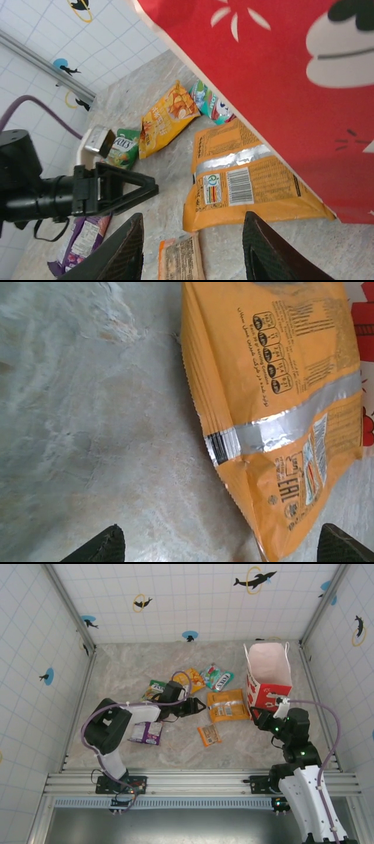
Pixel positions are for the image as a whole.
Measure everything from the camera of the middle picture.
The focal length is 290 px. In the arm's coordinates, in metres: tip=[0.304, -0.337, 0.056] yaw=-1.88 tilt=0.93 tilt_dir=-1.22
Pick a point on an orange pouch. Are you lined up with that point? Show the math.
Orange pouch: at (276, 395)
Spot straight below the gripper: (143, 518)
Gap right in the image ≈ 0.051 m
Gap up in the image ≈ 0.056 m
Image right, in the arm's axes = (cos(yaw), sin(yaw)) = (cos(-1.88), sin(-1.88)) = (-0.304, -0.953)
Image up, in the arm's axes = (-sin(yaw), cos(yaw)) = (0.953, -0.304)
Move = gap right · image right + gap up · image up = 0.051 · (-0.304, -0.953) + 0.056 · (0.953, -0.304) = (0.038, -0.066) m
New position = tip + move = (0.304, -0.337) + (0.038, -0.066) = (0.342, -0.403) m
Distance to move = √(0.038² + (-0.066)²) = 0.076 m
Lined up (within 0.02 m)? 0.076 ≥ 0.02, so no
